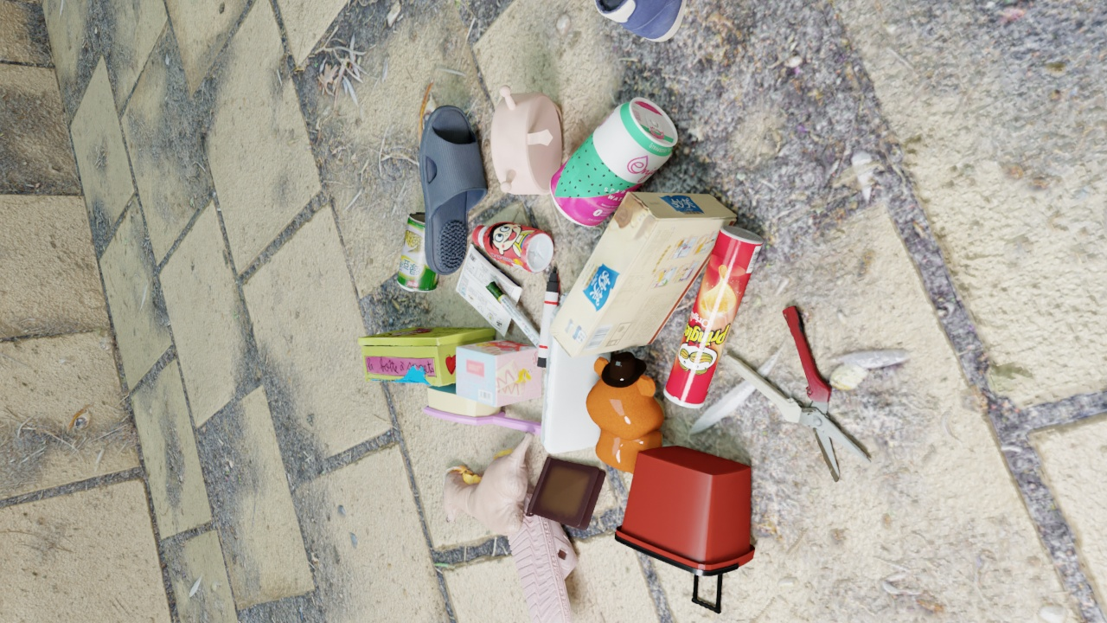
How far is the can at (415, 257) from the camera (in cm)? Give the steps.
Opposite edges: (417, 212), (417, 292)
Real size across the line of sight ≈ 13.1 cm
Size in the image = 292 - 212 = 80 px
Focal length ≈ 790 px
Distance from the camera = focal length × real size / size in the image = 790 × 13.1 / 80 = 129.4 cm
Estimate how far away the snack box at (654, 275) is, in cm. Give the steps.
Opposite edges: (689, 193), (577, 357)
Real size across the line of sight ≈ 23.3 cm
Size in the image = √((689 - 577)² + (357 - 193)²) = 199 px
Distance from the camera = focal length × real size / size in the image = 790 × 23.3 / 199 = 92.5 cm
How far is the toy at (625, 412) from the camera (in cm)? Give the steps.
Opposite edges: (609, 358), (633, 472)
Real size across the line of sight ≈ 14.9 cm
Size in the image = √((633 - 609)² + (472 - 358)²) = 116 px
Distance from the camera = focal length × real size / size in the image = 790 × 14.9 / 116 = 101.5 cm
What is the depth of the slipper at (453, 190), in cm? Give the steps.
Opposite edges: (444, 105), (455, 271)
Real size across the line of sight ≈ 25.5 cm
Size in the image = √((455 - 444)² + (271 - 105)²) = 166 px
Distance from the camera = focal length × real size / size in the image = 790 × 25.5 / 166 = 121.4 cm
